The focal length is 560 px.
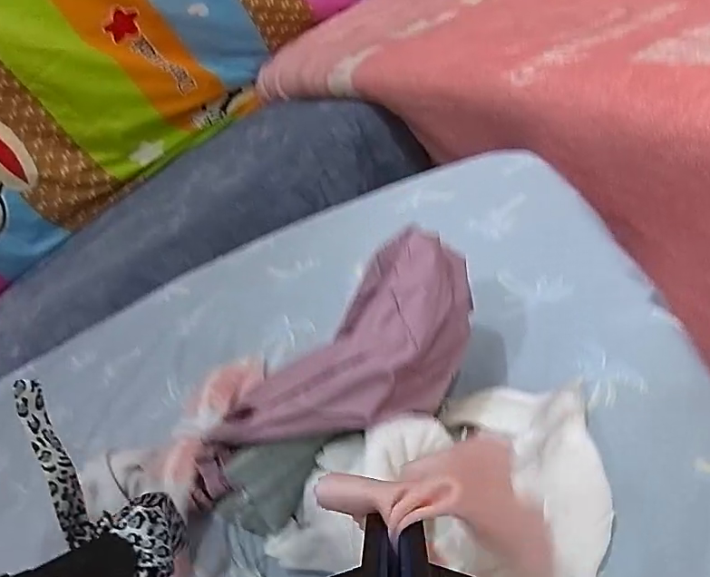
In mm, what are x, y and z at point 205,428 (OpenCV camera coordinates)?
(-91, 81, 321)

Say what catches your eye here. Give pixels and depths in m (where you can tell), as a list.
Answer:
- white cloth (536,441): 0.216 m
- pale pink cloth (481,506)

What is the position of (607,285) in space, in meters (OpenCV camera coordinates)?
(0.141, -0.006, 0.295)

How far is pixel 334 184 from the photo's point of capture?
772mm

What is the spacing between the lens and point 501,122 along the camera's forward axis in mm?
526

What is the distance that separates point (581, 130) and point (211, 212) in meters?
0.480

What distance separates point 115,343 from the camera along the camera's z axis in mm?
510

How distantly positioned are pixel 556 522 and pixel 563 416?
0.151 feet

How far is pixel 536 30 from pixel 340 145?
307 mm

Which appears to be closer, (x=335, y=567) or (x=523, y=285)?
(x=335, y=567)

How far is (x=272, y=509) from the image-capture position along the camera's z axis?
0.768 ft

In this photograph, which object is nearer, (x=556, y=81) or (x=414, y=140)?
(x=556, y=81)

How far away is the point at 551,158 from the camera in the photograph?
48.3 cm

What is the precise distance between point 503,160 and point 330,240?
0.537 feet

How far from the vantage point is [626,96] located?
386 mm

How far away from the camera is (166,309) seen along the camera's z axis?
509 millimetres

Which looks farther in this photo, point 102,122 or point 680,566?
point 102,122

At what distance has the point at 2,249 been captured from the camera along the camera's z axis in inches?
34.76
